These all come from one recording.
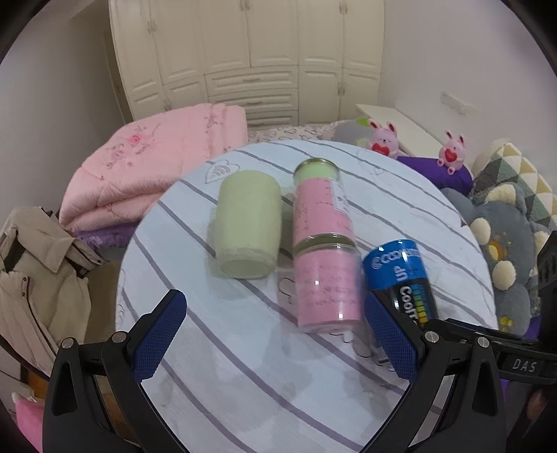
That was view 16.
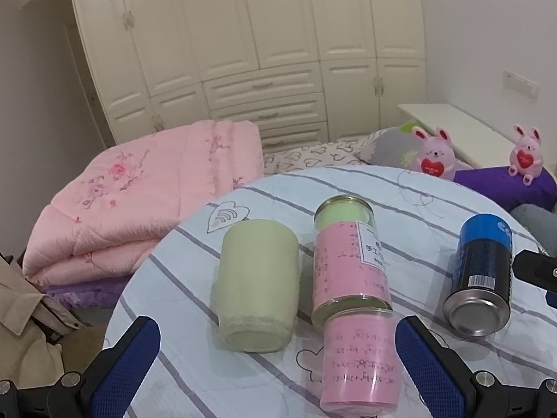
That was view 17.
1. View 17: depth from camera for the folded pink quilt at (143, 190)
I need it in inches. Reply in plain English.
The range from the camera to the folded pink quilt at (143, 190) is 35.5 in.
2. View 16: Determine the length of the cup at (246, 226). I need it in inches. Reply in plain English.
The estimated length of the cup at (246, 226) is 4.8 in.
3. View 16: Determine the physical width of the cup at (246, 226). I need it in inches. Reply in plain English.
Width-wise, the cup at (246, 226) comes in at 2.9 in.
